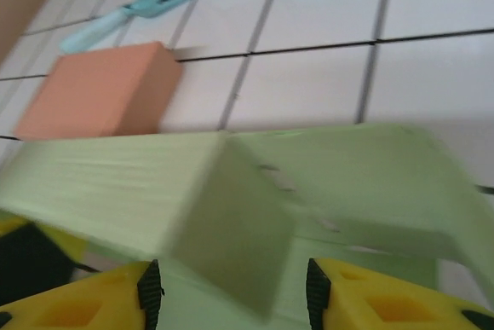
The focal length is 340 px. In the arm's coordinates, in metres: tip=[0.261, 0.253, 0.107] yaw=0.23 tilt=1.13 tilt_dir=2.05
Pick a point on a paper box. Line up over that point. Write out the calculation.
Paper box: pixel (238, 227)
Going straight down, the gripper lands at: (232, 277)
Error right in the picture ≈ 0.002 m
Error up in the picture ≈ 0.016 m
Picture right, in the arm's axes = (cos(yaw), sin(yaw)) = (cos(0.23), sin(0.23)) = (0.974, 0.228)
Picture up, in the arm's axes = (-sin(yaw), cos(yaw)) = (-0.228, 0.974)
Move = error right × picture right + error up × picture up = 0.002 × (0.974, 0.228) + 0.016 × (-0.228, 0.974) = (-0.002, 0.016) m
Goal = tip + move = (0.261, 0.253) + (-0.002, 0.016) = (0.259, 0.269) m
Length of the move = √((-0.002)² + 0.016²) = 0.016 m
Lined up already (within 0.02 m)? 0.016 < 0.02, so yes
